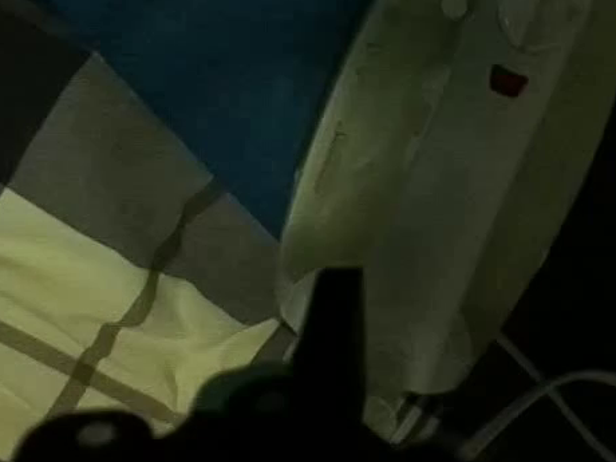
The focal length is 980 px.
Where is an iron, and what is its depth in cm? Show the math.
Pixel: (457, 118)
Edge pixels: (352, 38), (593, 159)
Span in the image = sqrt((593 - 352)**2 + (159 - 38)**2) = 270 px
Physical span ~ 11.6 cm
Depth = focal length * physical span / span in the image = 980 * 11.6 / 270 = 42.1 cm
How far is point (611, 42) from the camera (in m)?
0.418
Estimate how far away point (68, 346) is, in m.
0.457
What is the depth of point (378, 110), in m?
0.420
